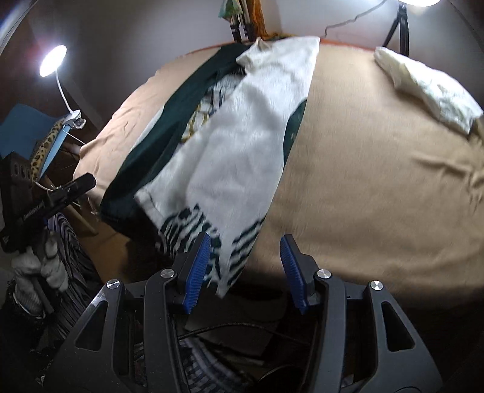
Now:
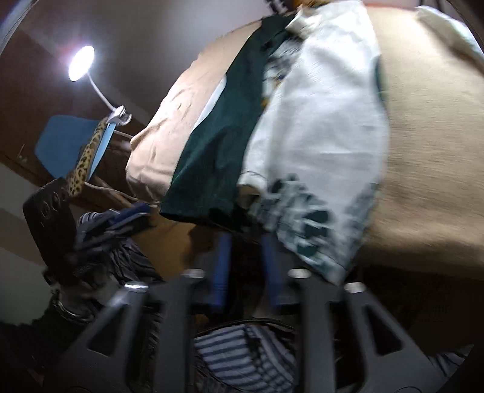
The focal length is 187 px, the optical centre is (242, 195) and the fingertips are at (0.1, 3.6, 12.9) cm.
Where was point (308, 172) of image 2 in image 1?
[209, 203]
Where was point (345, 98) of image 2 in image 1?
[256, 139]
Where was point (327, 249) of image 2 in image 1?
[214, 267]
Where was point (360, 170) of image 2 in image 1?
[250, 206]
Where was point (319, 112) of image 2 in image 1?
[230, 152]
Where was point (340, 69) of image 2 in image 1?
[263, 111]
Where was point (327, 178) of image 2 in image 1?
[223, 211]
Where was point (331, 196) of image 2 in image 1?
[223, 227]
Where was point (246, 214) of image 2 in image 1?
[155, 235]
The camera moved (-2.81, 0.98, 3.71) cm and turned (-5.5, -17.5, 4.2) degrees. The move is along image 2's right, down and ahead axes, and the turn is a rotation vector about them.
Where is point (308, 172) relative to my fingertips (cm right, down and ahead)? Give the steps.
Match in image 1: (209, 203)
Lens distortion: too large to triangulate
Estimated depth: about 13.6 cm
Right of the camera: about 5.0 cm
Down from the camera: about -1.8 cm
Offset = (right, down, depth) - fingertips = (5.0, -1.8, 13.6) - (0.1, 3.6, 12.9) = (4.9, -5.4, 0.7) cm
Would the fingertips close on that exact spot? no
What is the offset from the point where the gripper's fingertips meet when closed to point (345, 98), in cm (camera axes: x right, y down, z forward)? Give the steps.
Match in image 1: (256, 139)
Lens distortion: too large to triangulate
Estimated depth: about 12.5 cm
Right of the camera: about 8.7 cm
Down from the camera: about -8.3 cm
Offset = (right, down, depth) - fingertips = (8.7, -8.3, 12.5) - (0.1, 3.6, 12.9) = (8.6, -11.9, -0.4) cm
Would the fingertips close on that exact spot? no
